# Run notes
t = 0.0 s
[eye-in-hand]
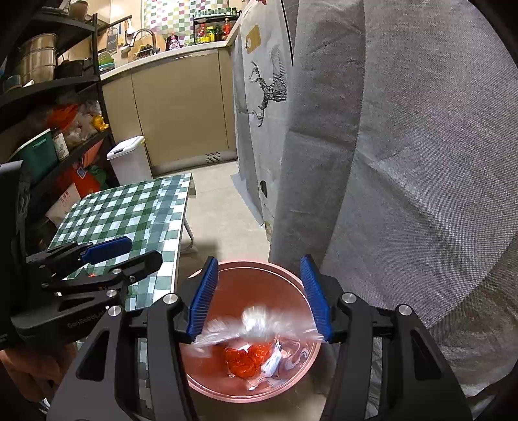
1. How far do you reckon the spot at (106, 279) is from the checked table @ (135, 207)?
about 0.431 m
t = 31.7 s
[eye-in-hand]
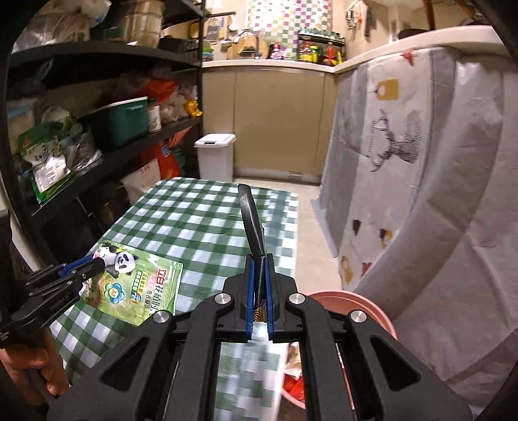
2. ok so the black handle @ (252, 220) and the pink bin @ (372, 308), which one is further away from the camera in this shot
the pink bin
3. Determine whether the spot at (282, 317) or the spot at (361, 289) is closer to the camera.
the spot at (282, 317)
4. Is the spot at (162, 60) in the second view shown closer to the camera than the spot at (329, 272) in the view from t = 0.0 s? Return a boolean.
false
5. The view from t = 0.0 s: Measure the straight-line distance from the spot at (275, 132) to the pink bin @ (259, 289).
about 0.344 m
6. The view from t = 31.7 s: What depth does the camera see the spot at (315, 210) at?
about 1.132 m
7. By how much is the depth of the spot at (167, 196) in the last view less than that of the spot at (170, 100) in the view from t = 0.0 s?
0.398 m
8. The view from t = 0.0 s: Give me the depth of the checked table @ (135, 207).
about 0.457 m
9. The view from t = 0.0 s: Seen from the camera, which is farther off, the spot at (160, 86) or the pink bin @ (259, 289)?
the spot at (160, 86)
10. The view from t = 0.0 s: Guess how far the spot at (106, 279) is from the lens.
about 0.095 m
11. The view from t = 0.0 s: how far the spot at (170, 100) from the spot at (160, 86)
about 0.118 m
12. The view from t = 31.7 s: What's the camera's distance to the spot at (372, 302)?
about 0.327 m
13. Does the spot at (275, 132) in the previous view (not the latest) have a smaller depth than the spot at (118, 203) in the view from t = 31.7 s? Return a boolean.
true
